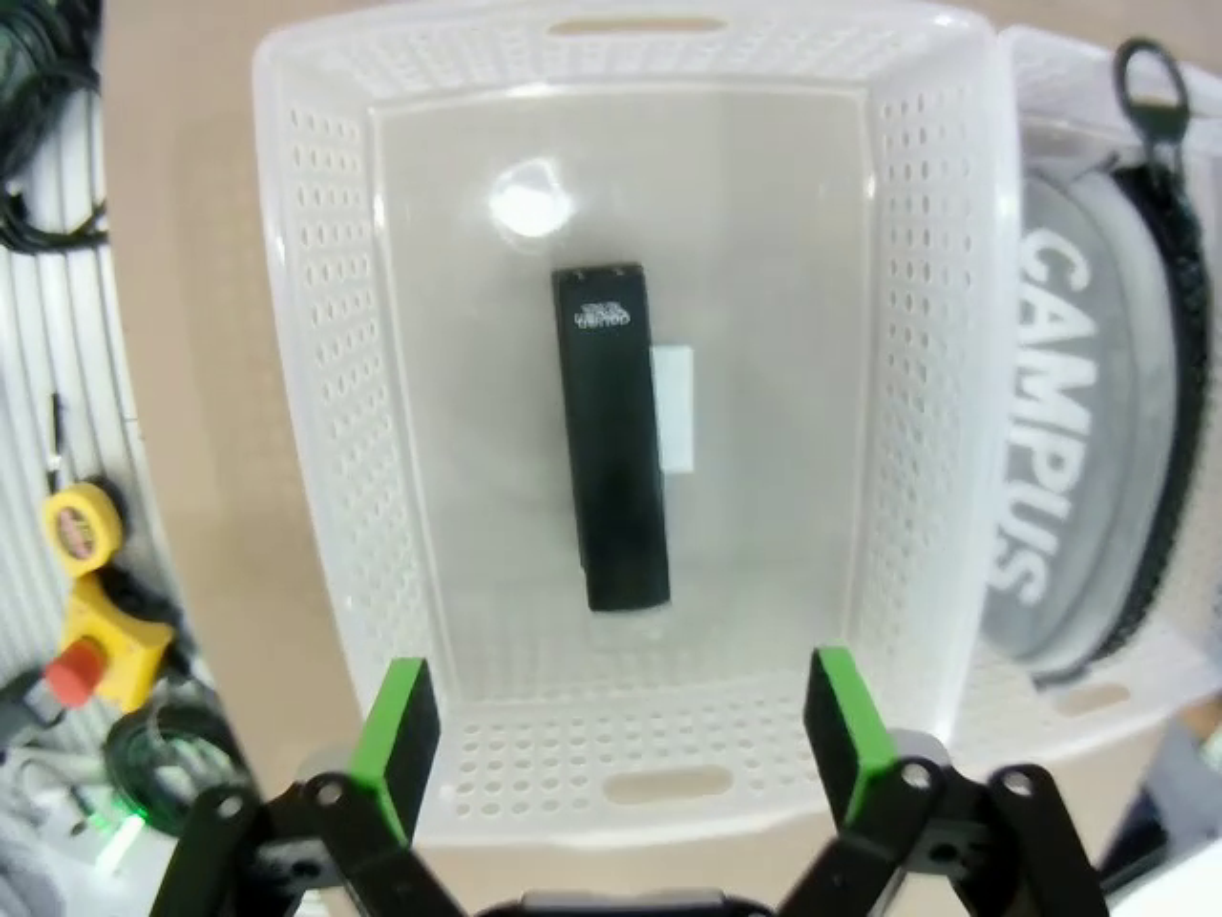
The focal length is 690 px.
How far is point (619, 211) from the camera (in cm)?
23.9
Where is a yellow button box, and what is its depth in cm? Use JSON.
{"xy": [84, 612], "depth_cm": 37.0}
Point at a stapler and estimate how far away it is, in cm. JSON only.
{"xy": [611, 438], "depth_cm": 21.9}
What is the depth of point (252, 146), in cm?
22.2
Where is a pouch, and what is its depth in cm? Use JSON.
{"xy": [1077, 495], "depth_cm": 22.2}
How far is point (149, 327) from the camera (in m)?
0.242
